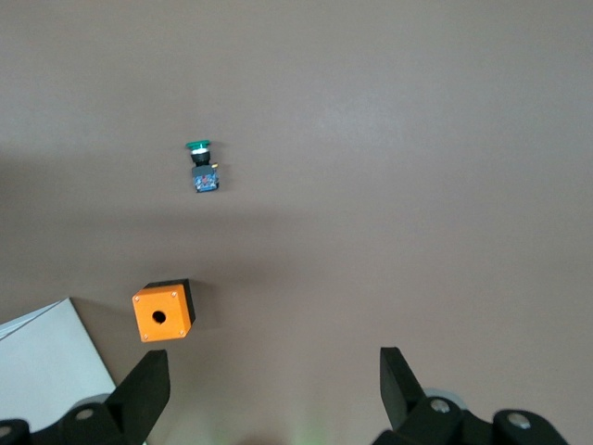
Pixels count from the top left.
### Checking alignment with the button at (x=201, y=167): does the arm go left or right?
left

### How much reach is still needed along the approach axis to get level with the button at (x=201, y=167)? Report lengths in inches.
16.3

